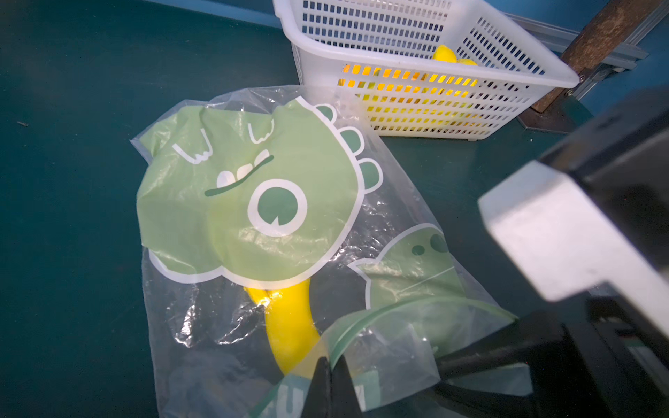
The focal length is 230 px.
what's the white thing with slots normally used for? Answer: It's a basket, normally used for holding or carrying loose items.
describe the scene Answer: A clear plastic bag with a green cartoon print lies on a dark green surface, with something yellow and curved inside it. A white slotted basket holding yellow items sits behind it. Dark gripper parts reach in from the bottom and right, near the bag's opening.
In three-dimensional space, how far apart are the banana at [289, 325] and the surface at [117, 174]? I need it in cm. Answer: 19.8
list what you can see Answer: A clear bag with a green cartoon print, a curved yellow object inside it, a white basket with yellow items, a brown post, and parts of a gripper.
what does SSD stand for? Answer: Solid-state drive
